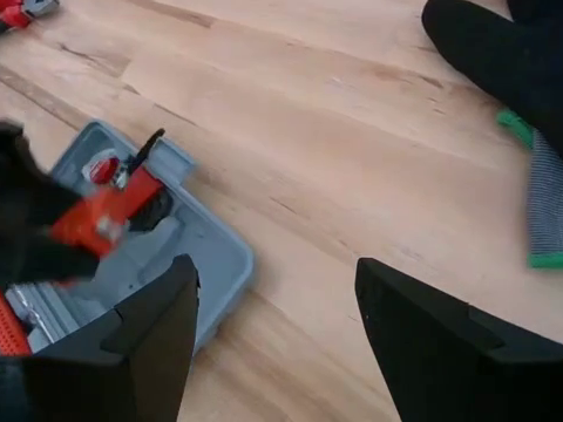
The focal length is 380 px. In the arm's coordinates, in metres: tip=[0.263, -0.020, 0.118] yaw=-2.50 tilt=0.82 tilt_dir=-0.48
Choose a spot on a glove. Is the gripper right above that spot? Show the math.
Glove: pixel (543, 95)
Going straight down, the gripper lands at: (360, 315)
Gap right in the image ≈ 0.103 m
Gap up in the image ≈ 0.099 m
Image right, in the arm's axes = (cos(yaw), sin(yaw)) = (cos(-2.50), sin(-2.50)) = (-0.801, -0.598)
Image up, in the arm's axes = (-sin(yaw), cos(yaw)) = (0.598, -0.801)
Move = gap right · image right + gap up · image up = 0.103 · (-0.801, -0.598) + 0.099 · (0.598, -0.801) = (-0.023, -0.141) m
Target = tip + move = (0.263, -0.020) + (-0.023, -0.141) = (0.240, -0.161) m
Length of the move = √((-0.023)² + (-0.141)²) = 0.143 m
Lined up (within 0.02 m)? 0.143 ≥ 0.02, so no
